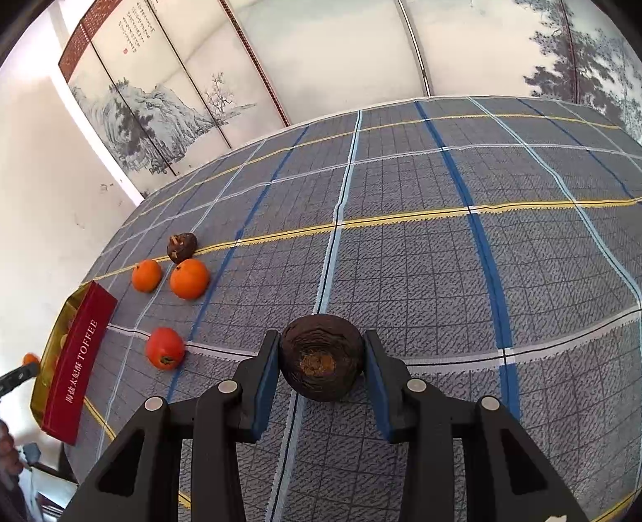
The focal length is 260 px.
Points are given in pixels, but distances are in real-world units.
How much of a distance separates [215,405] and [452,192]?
8.01 inches

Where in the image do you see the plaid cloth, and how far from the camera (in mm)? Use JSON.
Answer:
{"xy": [447, 260], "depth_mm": 140}

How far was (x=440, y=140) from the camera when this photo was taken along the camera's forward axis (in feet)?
0.791

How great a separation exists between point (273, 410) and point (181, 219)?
0.350 m

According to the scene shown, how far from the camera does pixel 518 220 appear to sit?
5.36 inches

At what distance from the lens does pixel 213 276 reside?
0.709 feet

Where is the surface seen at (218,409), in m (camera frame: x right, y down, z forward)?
(-0.030, 0.043, 0.060)

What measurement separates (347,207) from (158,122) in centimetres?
146.0

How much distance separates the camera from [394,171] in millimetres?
225

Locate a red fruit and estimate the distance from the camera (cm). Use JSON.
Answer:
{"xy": [165, 348], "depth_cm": 14.7}

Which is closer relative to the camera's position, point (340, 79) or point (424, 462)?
point (424, 462)

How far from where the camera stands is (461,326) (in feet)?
0.364

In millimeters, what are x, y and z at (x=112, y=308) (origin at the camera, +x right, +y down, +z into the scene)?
(-300, 63, 269)

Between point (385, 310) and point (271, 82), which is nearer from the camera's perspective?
point (385, 310)

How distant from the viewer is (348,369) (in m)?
0.098

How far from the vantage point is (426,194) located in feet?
0.615

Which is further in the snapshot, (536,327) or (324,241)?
(324,241)

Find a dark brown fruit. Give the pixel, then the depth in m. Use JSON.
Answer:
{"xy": [322, 358], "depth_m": 0.099}

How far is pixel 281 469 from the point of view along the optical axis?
0.302 ft

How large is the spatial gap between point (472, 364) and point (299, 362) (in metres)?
0.080
